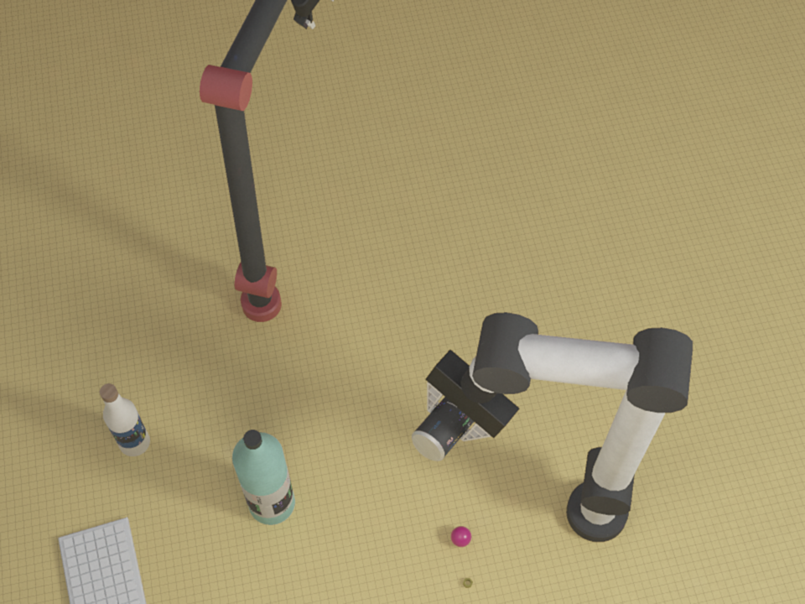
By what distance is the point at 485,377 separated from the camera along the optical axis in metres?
1.79

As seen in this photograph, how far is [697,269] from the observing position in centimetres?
251.9

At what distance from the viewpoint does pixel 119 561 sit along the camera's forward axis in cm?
220.7

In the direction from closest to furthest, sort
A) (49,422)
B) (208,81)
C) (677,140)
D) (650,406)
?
(650,406) < (208,81) < (49,422) < (677,140)

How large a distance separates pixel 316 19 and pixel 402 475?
1168mm

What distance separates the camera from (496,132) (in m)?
2.70

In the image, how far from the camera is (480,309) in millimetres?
2478

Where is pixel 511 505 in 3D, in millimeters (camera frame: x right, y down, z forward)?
(206, 382, 2270)

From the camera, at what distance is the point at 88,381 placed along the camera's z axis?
2407 mm

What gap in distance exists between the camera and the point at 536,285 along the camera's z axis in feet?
8.22

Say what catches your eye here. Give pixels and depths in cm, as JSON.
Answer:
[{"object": "can", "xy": [440, 430], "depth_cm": 199.0}, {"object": "bottle", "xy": [263, 477], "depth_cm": 205.3}]

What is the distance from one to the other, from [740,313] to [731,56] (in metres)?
0.68

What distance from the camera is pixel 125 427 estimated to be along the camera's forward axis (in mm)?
2213

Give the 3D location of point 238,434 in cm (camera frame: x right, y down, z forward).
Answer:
(-31.9, 25.7, 234.7)

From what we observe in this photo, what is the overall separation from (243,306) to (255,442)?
19.88 inches

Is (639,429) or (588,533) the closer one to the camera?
(639,429)

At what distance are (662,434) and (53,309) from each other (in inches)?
49.43

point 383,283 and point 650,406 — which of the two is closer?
point 650,406
